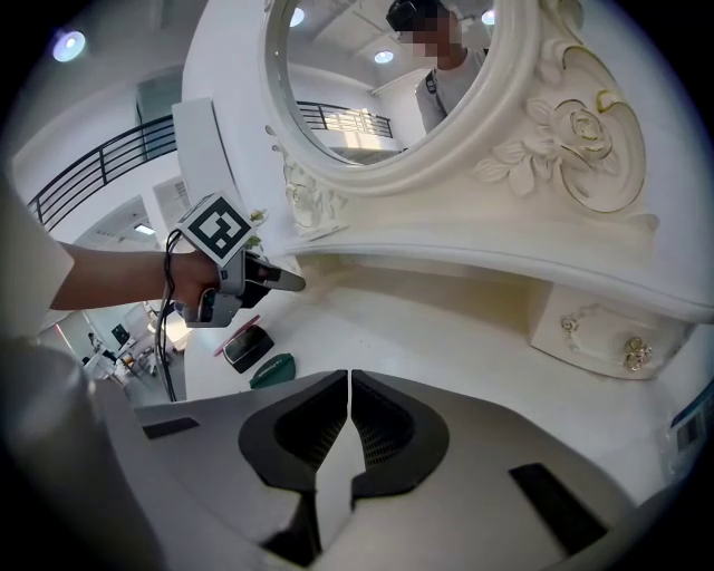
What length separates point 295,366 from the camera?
17.1 centimetres

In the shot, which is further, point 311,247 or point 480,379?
point 311,247

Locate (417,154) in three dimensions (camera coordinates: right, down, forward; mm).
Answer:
(79, -167, 173)

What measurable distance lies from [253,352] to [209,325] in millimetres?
69

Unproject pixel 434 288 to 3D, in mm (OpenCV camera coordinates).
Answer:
(115, 2, 233)

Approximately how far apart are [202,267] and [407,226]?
0.863ft

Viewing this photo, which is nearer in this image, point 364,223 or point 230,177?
point 364,223

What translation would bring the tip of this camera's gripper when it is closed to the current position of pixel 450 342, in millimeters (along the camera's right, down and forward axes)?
(101, 2, 43)

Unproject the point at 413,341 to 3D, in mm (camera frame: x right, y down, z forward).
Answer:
(60, 57, 166)

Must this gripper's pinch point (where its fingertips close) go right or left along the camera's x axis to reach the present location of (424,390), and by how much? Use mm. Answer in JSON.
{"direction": "right", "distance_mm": 43}

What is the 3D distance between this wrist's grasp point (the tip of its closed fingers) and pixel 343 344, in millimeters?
86

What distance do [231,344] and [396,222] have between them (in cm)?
31.8

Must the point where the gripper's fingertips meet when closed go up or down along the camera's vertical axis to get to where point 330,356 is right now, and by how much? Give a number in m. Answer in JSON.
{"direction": "down", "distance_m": 0.024}

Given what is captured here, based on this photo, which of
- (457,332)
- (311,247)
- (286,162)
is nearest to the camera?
(457,332)

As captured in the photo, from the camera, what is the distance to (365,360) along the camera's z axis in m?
0.163

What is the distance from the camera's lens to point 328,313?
9.92 inches

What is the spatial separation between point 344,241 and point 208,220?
173 millimetres

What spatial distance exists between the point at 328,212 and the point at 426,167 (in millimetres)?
242

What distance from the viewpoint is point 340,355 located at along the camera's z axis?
7.00 inches

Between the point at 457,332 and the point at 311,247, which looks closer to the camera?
the point at 457,332

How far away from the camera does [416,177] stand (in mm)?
194

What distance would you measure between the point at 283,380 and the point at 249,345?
0.083 m

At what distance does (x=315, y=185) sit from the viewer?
13.72 inches

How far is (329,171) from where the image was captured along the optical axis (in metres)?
0.280

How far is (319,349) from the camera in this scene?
0.192 meters

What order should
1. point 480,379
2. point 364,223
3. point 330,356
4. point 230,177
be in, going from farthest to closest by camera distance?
point 230,177 > point 364,223 > point 330,356 > point 480,379

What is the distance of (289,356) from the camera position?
0.175m
